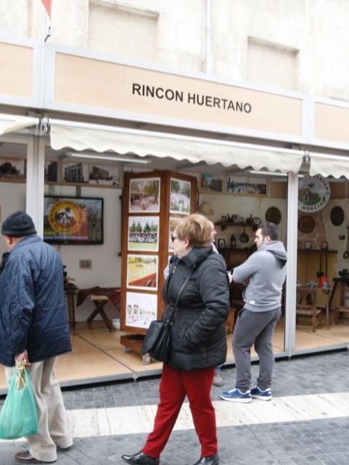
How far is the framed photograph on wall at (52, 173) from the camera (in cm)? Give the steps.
Endpoints: (52, 161), (51, 183)
Actual size ≈ 36.5 cm
Size in the image = sqrt((52 - 51)^2 + (183 - 161)^2) = 22 px
Focal length ≈ 540 px
Depth = focal length * actual size / size in the image = 540 * 36.5 / 22 = 895.9 cm
